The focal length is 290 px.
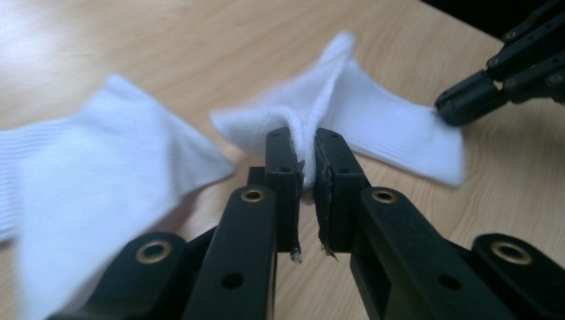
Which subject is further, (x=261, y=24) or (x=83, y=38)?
(x=261, y=24)

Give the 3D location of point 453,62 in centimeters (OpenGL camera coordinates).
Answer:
(17.1, 9.8, -28.7)

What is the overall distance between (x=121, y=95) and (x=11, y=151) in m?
0.070

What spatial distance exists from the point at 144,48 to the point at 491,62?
0.264 m

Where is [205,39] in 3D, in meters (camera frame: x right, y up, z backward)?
(-0.066, 0.104, -0.248)

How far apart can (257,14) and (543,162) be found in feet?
0.913

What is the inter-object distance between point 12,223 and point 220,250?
157 millimetres

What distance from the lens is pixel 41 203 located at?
154 mm

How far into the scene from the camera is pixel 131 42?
0.233 m

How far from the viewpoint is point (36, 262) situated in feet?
0.451

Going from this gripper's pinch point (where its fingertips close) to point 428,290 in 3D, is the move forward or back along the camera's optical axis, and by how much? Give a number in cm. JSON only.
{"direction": "back", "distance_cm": 6.1}

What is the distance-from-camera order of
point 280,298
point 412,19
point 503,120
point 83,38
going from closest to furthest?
point 280,298
point 83,38
point 503,120
point 412,19

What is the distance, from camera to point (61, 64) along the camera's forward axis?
21.1 centimetres

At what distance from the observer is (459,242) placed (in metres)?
0.184

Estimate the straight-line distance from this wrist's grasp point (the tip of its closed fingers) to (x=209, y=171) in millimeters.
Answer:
87

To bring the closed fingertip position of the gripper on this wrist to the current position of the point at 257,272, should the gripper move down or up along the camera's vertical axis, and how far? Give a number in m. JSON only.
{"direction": "down", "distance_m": 0.019}

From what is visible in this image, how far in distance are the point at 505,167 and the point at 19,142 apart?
33.7cm

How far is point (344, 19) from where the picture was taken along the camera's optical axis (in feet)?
0.968

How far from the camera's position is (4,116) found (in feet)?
0.598

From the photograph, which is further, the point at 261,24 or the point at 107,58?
the point at 261,24

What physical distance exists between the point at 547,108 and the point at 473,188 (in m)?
0.145

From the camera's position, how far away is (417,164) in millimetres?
208

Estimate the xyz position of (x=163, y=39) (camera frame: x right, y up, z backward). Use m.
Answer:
(-0.100, 0.101, -0.240)

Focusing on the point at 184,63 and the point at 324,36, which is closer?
the point at 184,63

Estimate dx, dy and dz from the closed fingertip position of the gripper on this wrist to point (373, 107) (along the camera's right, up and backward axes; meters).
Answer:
(0.062, 0.044, -0.116)

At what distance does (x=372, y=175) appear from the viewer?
200 millimetres

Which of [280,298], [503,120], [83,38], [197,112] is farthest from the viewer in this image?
[503,120]
